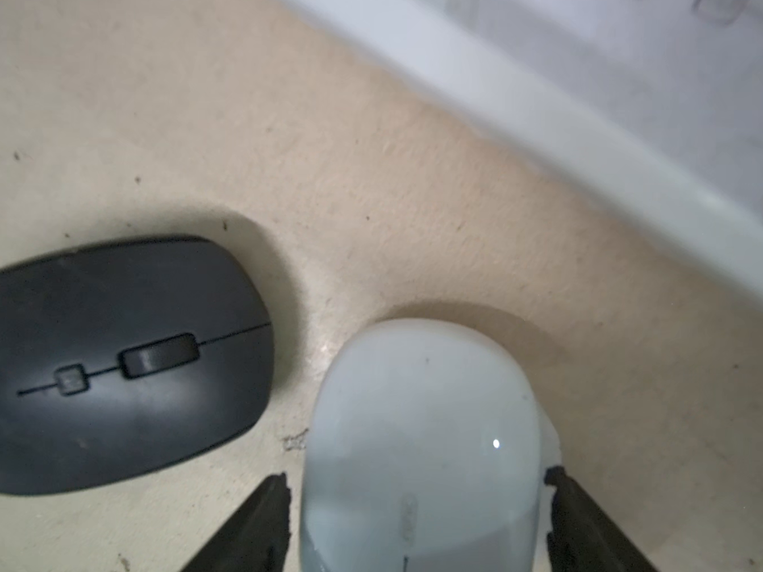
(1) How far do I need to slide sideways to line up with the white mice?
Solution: left by 0.3cm
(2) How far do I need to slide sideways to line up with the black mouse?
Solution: left by 8.3cm
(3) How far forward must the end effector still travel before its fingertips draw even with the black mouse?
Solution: roughly 1.4cm
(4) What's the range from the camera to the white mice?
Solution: roughly 8.1cm
